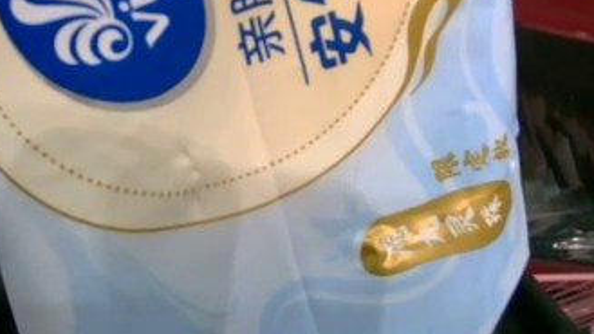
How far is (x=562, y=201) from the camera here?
83.5 centimetres

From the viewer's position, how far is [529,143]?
88.7 centimetres

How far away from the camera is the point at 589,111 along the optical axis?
1.00m

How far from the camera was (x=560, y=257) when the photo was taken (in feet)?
2.76

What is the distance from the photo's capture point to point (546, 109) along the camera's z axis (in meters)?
0.97
